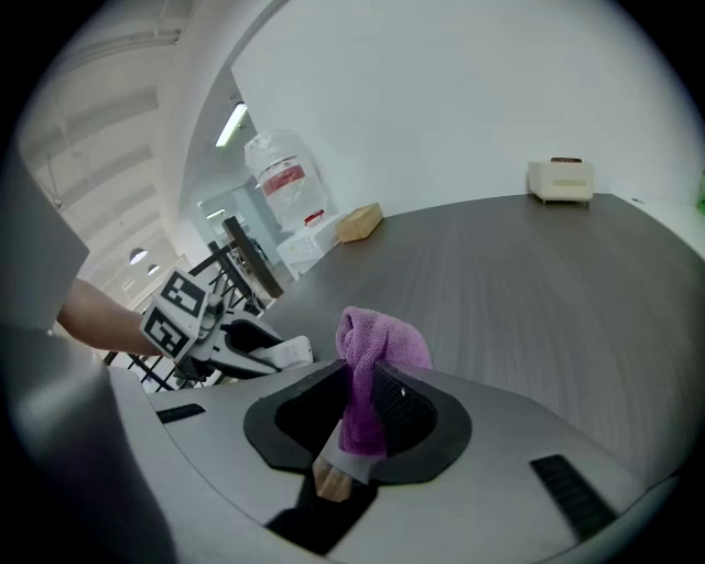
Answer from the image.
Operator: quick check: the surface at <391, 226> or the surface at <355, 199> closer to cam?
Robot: surface at <391, 226>
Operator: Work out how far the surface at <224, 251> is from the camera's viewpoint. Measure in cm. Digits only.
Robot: 151.8
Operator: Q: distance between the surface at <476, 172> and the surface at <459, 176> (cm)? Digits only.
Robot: 6.6
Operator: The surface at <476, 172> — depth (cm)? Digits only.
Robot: 48.0
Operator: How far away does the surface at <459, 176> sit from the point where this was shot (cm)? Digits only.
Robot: 52.0
